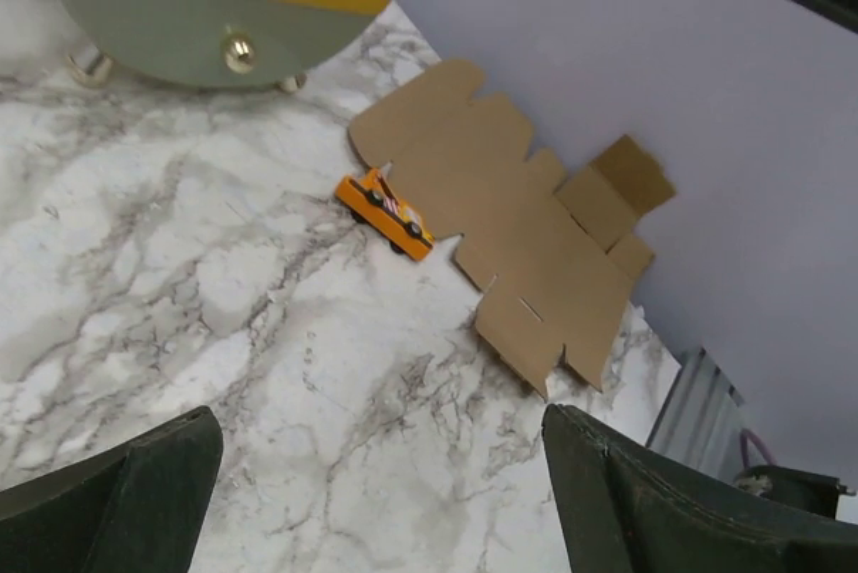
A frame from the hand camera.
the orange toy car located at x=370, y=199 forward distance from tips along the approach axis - 28 centimeters.
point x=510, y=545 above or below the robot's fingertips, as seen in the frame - Below.
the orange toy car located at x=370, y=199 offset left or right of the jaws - Left by 2 centimeters.
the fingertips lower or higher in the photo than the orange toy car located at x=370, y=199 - Lower.
